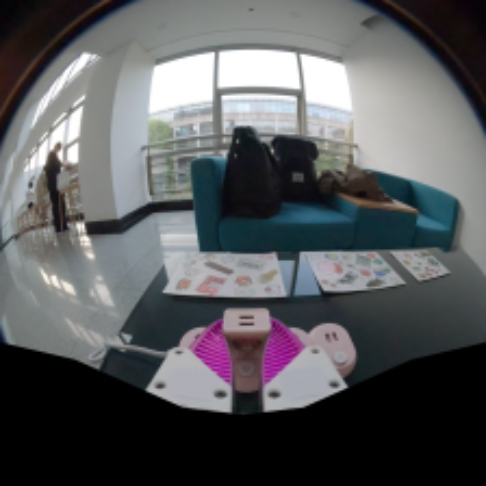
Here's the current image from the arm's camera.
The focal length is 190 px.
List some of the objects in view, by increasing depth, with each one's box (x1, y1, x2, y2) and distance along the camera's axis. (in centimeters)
- sticker sheet: [304, 252, 406, 293], 35.2 cm
- sticker sheet: [163, 252, 286, 297], 36.6 cm
- black backpack: [223, 126, 282, 219], 70.1 cm
- teal sofa: [191, 156, 458, 252], 72.4 cm
- brown jacket: [319, 165, 393, 202], 77.0 cm
- black backpack: [271, 135, 321, 202], 103.2 cm

